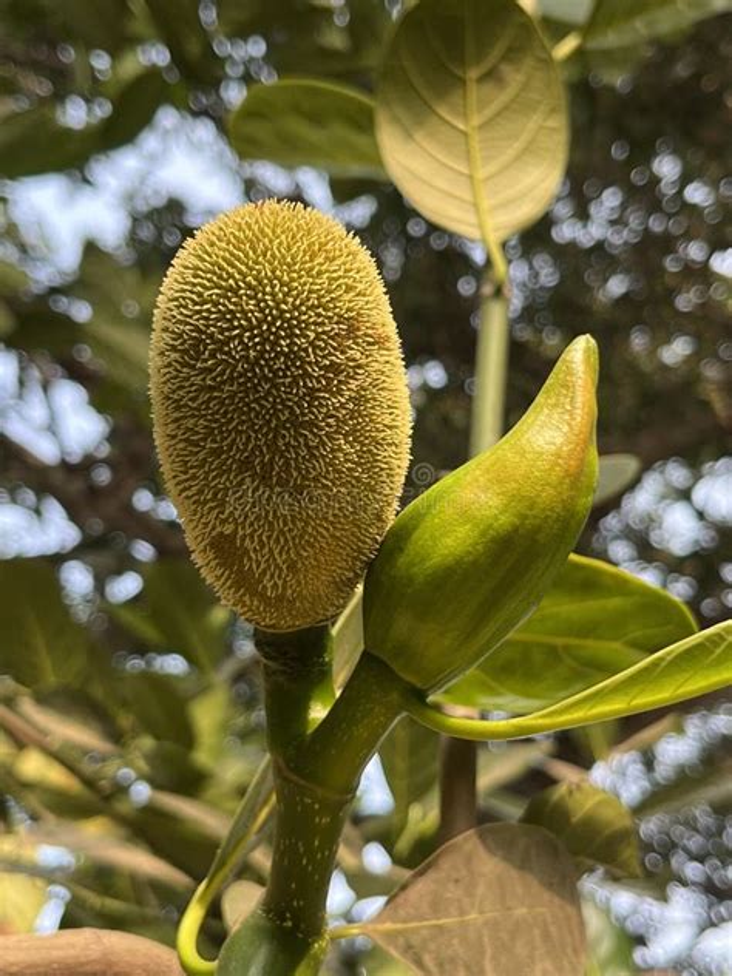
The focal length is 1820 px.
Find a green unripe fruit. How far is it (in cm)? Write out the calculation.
Location: (280, 408)
Endpoints: (267, 204), (292, 627)
Apparent size = sqrt((292 - 267)^2 + (627 - 204)^2) = 424 px
Physical size: about 6.3 cm
Depth = focal length * physical size / apparent size = 1820 * 6.3 / 424 = 27.0 cm
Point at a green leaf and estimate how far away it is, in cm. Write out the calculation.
Location: (575, 640)
Endpoints: (439, 698), (667, 593)
Apparent size = sqrt((667 - 439)^2 + (698 - 593)^2) = 251 px
Physical size: about 4.4 cm
Depth = focal length * physical size / apparent size = 1820 * 4.4 / 251 = 31.9 cm
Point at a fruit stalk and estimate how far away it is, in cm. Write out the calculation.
Location: (311, 811)
Endpoints: (267, 975), (363, 657)
Apparent size = sqrt((363 - 267)^2 + (975 - 657)^2) = 332 px
Physical size: about 5.1 cm
Depth = focal length * physical size / apparent size = 1820 * 5.1 / 332 = 28.0 cm
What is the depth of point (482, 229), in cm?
39.5
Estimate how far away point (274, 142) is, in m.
0.46
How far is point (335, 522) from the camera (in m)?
0.27
